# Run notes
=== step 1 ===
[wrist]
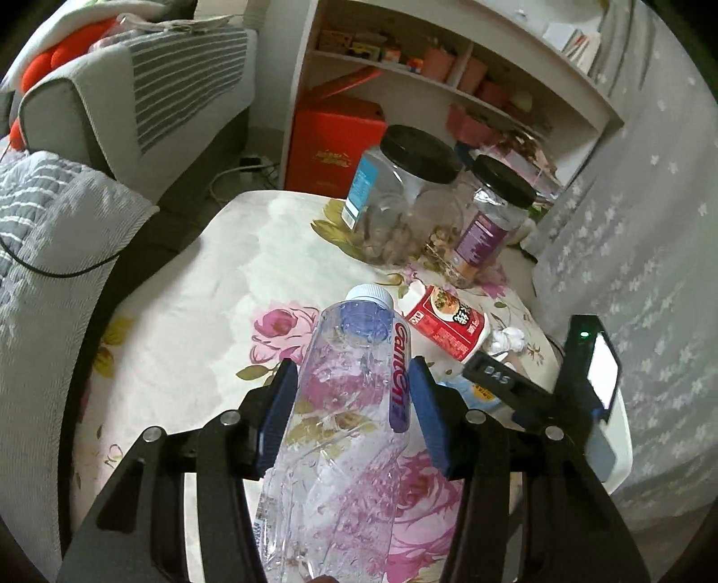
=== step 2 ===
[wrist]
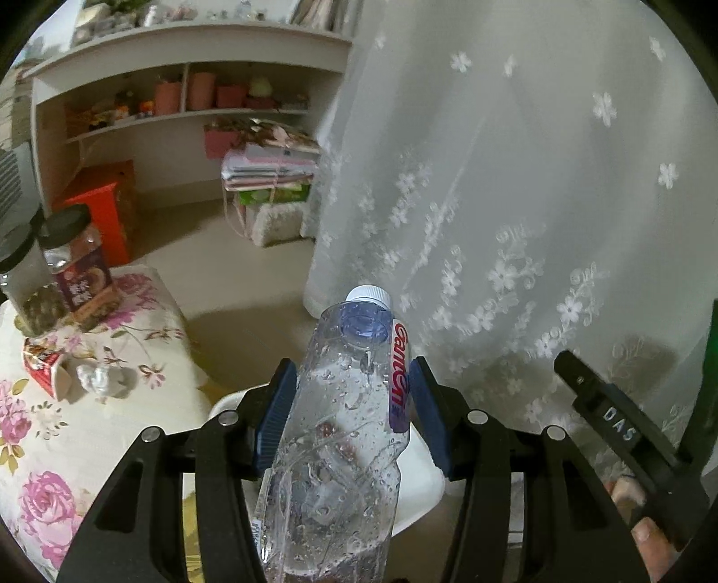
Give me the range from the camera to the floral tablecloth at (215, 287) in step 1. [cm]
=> 28.2 cm
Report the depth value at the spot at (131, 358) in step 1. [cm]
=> 20.6 cm
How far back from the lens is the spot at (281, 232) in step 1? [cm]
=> 34.4 cm
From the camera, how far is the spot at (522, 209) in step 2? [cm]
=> 26.0 cm
